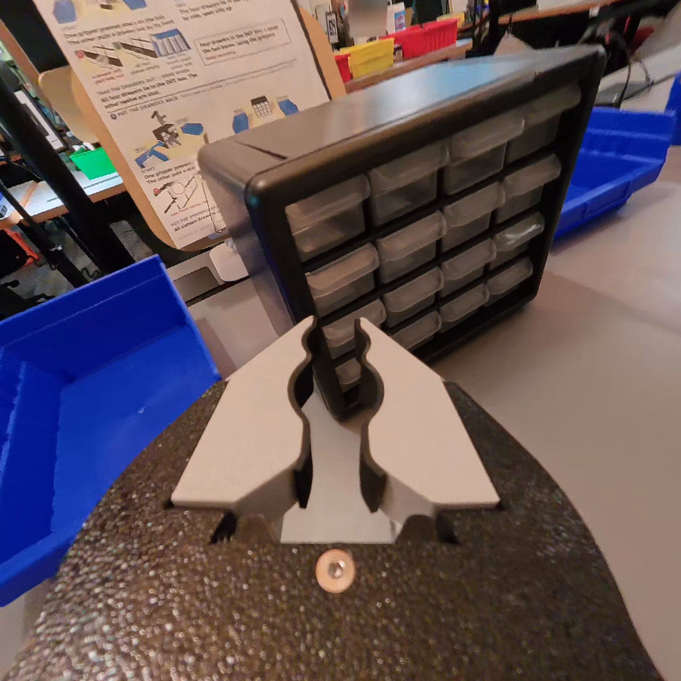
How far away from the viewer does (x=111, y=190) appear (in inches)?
52.18

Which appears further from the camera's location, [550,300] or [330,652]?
[550,300]

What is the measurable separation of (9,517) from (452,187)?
1.404 feet

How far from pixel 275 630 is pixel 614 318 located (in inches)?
16.12

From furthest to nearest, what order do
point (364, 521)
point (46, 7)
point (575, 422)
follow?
point (46, 7) > point (575, 422) > point (364, 521)

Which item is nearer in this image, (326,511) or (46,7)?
(326,511)

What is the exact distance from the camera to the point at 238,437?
7.7cm

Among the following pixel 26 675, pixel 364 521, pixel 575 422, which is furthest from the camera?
pixel 575 422

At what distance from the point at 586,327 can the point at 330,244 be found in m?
0.287

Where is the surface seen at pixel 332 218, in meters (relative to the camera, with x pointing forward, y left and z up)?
(0.195, 0.005, 0.073)

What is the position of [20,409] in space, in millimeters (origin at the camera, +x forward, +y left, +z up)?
(330, 338, -74)

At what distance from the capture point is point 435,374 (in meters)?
0.099

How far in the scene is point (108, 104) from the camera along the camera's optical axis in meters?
0.389

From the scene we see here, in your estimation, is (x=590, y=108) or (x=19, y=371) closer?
(x=590, y=108)

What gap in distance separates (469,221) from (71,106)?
1675mm

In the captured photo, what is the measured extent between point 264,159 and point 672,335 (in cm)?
38.4

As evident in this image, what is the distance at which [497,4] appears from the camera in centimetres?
282.1

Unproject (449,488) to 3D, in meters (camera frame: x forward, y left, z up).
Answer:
(0.065, -0.023, -0.031)

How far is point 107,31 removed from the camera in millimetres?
382

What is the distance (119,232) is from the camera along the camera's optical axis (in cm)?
308.9

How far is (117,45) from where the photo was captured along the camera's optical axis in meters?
0.386

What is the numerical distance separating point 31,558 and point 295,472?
271mm

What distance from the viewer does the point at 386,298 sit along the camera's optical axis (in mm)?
254
